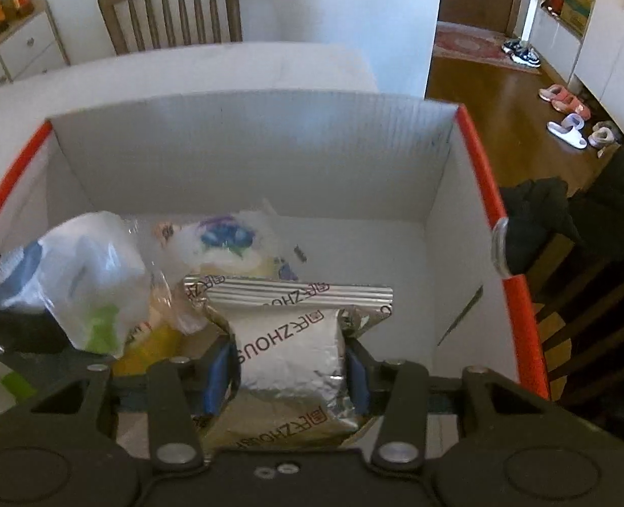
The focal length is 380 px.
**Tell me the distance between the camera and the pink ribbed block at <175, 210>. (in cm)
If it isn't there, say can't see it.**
can't see it

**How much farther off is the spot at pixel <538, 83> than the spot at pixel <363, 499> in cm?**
177.3 cm

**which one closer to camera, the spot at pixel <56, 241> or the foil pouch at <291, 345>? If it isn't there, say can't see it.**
the foil pouch at <291, 345>

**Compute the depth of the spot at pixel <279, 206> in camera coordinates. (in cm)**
26.2 cm

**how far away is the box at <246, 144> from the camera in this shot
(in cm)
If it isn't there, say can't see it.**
22.2 cm

